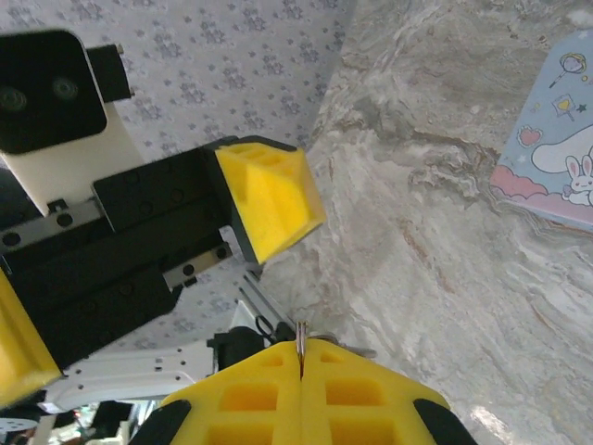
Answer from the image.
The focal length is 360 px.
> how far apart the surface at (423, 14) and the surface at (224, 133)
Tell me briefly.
Straight-line distance, the surface at (423, 14) to the surface at (224, 133): 40.6 cm.
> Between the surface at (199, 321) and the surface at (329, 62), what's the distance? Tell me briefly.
The straight-line distance between the surface at (199, 321) and the surface at (329, 62) is 63.4 cm.
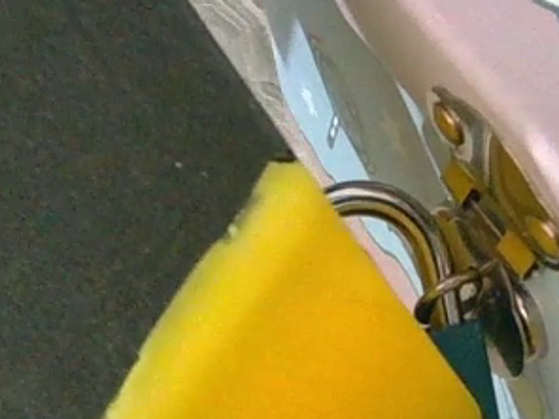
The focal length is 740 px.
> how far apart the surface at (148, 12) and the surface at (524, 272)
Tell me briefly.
Straight-line distance, the surface at (148, 12) to the surface at (524, 272): 4.2 cm.
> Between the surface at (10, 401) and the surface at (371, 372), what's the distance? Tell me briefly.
The straight-line distance between the surface at (10, 401) and the surface at (371, 372) is 2.9 cm.
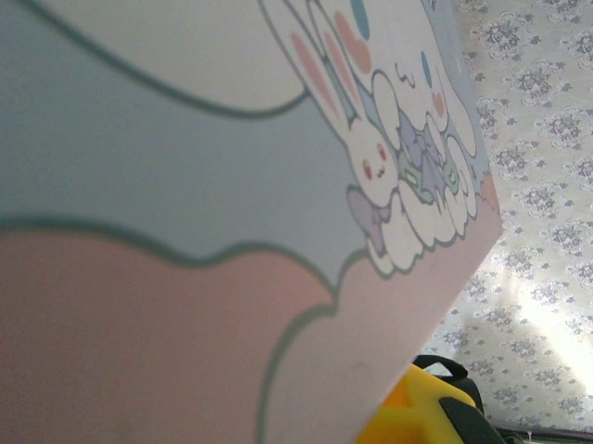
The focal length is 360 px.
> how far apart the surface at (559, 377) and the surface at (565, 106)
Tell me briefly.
Straight-line distance, the surface at (559, 377) to the surface at (565, 106): 51.7 cm.
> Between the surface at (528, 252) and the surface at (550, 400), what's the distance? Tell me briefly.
The straight-line distance between the surface at (528, 252) and the surface at (550, 400) is 33.6 cm.
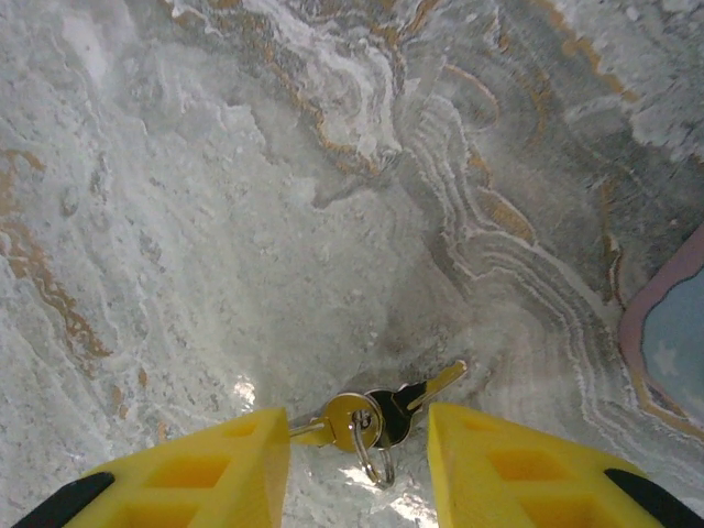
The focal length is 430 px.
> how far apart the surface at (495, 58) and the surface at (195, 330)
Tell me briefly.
Straight-line distance, the surface at (495, 58) to the surface at (195, 330): 9.4 cm.
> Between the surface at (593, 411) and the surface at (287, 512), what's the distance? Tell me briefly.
The straight-line distance between the surface at (593, 411) and the surface at (287, 512) is 7.8 cm.
